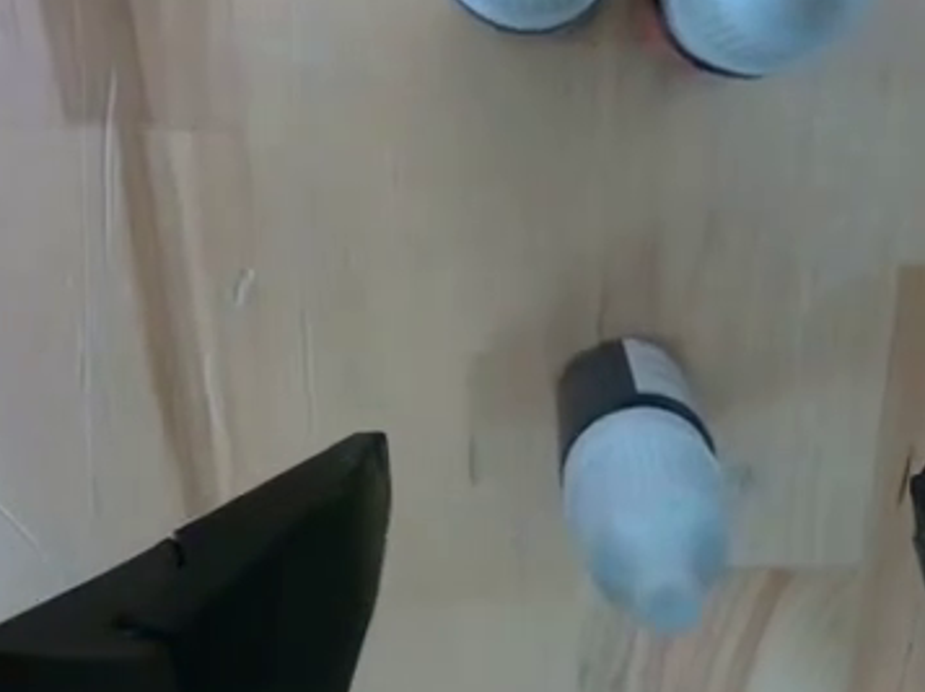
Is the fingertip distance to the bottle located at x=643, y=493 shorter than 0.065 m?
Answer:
Yes.
